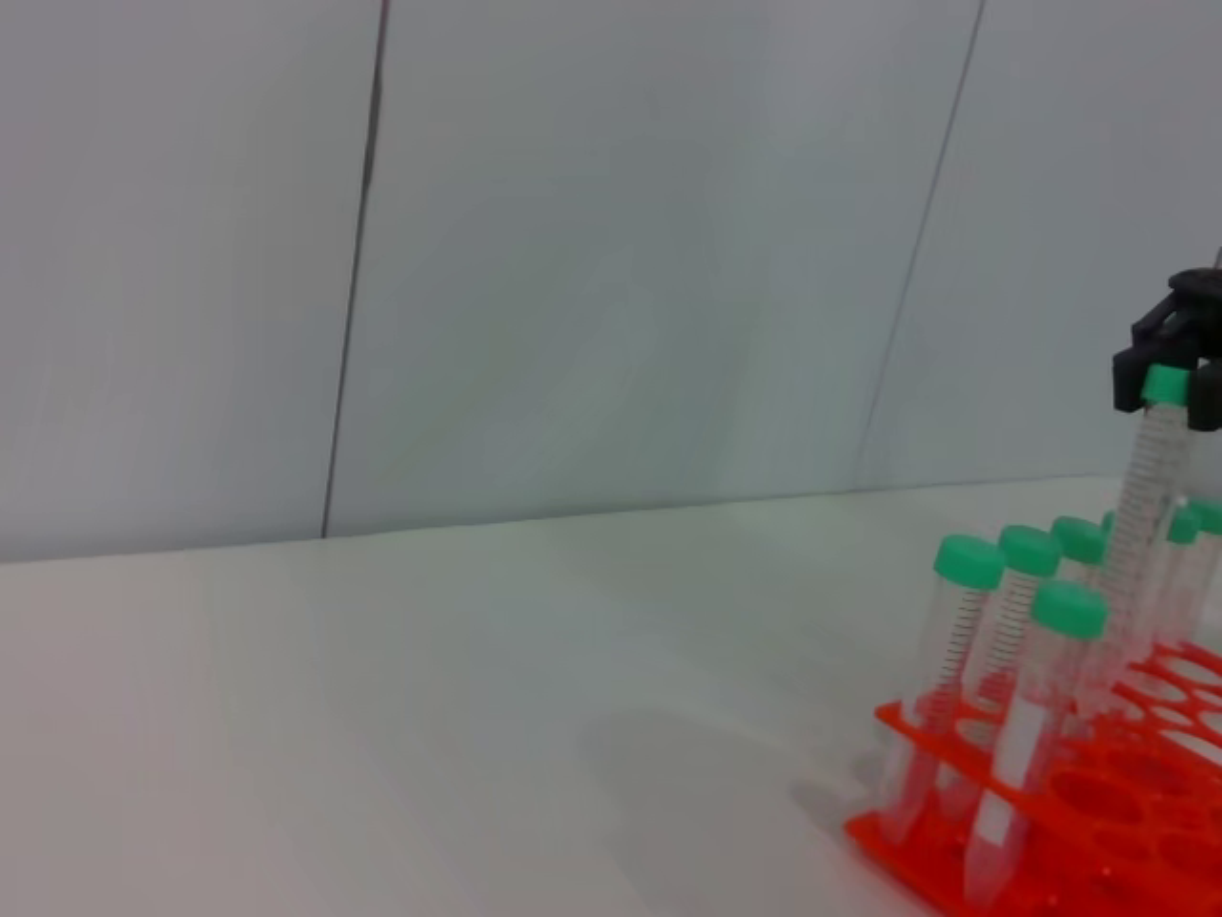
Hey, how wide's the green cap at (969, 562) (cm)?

Somewhere near 1.9cm.

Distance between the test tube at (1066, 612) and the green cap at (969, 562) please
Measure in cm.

I'd say 3.4cm.

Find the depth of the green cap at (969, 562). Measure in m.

Roughly 0.370m from the viewpoint.

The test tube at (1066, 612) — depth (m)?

Estimated at 0.347m.

